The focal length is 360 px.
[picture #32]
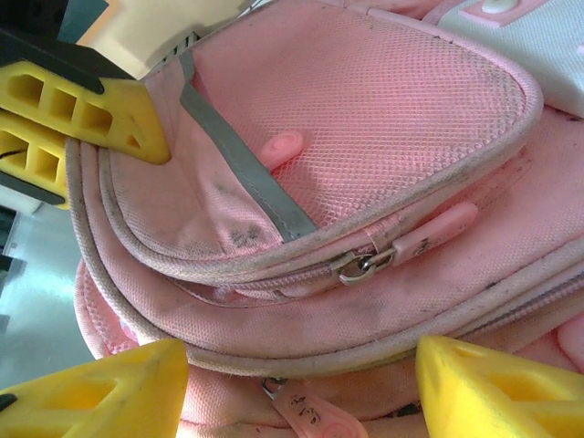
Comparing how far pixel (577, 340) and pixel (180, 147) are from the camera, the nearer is pixel (577, 340).
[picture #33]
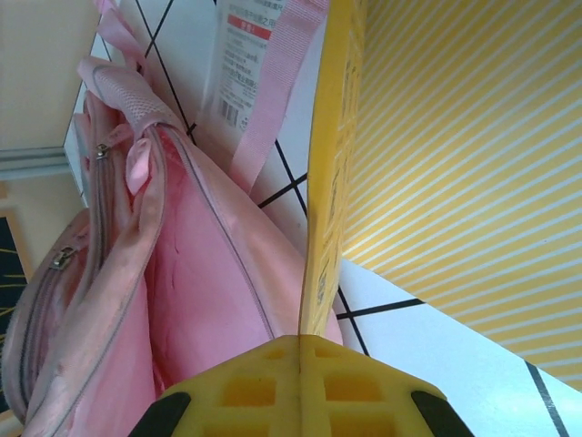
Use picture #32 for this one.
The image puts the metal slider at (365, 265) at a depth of 9 centimeters.
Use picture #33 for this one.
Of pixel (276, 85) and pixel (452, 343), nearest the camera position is pixel (452, 343).
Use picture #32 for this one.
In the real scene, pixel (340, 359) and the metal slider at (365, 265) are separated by 2 centimeters, point to point.
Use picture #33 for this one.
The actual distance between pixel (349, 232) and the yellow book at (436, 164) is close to 7 centimeters.
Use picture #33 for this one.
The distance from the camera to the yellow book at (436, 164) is 18 centimeters.
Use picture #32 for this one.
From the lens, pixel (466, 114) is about 11 centimeters away.
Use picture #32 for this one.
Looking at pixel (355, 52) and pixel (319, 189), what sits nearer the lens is pixel (319, 189).
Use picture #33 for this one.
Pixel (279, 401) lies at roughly 6 centimeters from the camera.
